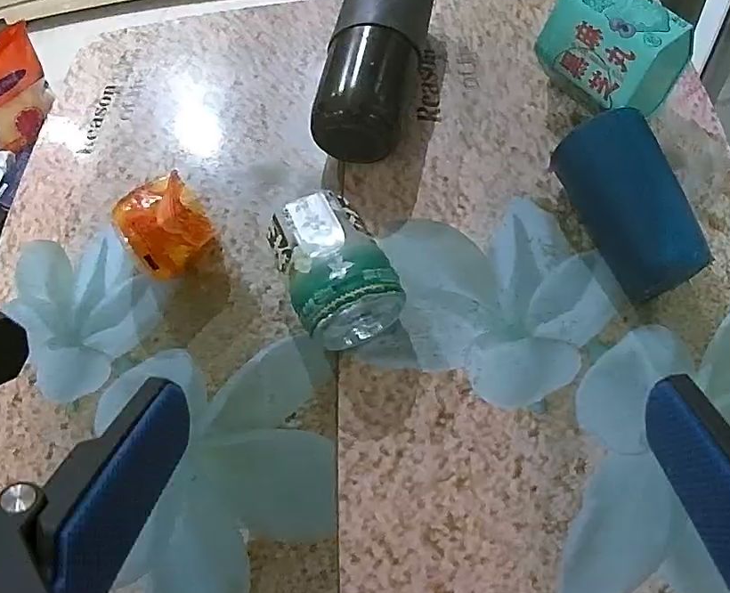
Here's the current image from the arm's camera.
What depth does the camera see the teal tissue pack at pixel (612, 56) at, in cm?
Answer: approx. 32.7 cm
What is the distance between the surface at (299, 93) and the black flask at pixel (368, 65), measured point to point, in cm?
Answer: approx. 10.4 cm
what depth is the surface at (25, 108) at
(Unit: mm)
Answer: approx. 801 mm
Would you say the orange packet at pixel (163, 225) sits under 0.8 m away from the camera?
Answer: yes
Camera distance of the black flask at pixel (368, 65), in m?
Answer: approx. 0.361 m
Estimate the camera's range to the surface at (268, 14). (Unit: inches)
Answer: approx. 19.7 in
